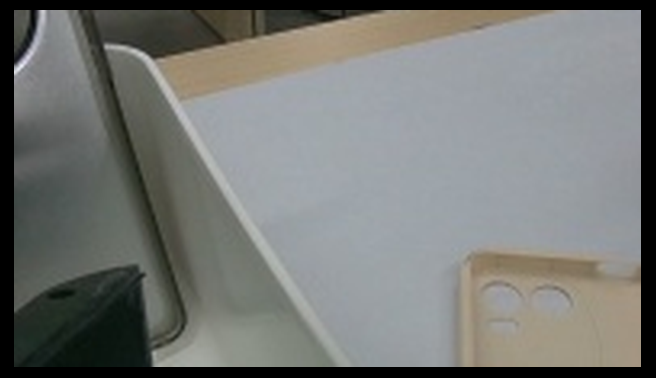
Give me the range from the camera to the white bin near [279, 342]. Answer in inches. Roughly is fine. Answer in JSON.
{"answer_in": 7}
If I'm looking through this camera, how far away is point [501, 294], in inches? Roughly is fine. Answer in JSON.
{"answer_in": 11}
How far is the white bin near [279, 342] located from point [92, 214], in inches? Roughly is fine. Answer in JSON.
{"answer_in": 4}
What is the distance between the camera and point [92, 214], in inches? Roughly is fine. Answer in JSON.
{"answer_in": 10}
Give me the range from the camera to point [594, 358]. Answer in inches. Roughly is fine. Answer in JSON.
{"answer_in": 10}
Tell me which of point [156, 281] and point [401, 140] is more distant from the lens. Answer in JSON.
{"answer": "point [401, 140]"}
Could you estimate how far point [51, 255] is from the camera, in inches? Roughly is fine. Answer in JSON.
{"answer_in": 9}
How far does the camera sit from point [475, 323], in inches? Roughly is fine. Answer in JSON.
{"answer_in": 11}
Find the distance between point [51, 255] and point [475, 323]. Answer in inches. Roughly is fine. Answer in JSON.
{"answer_in": 6}
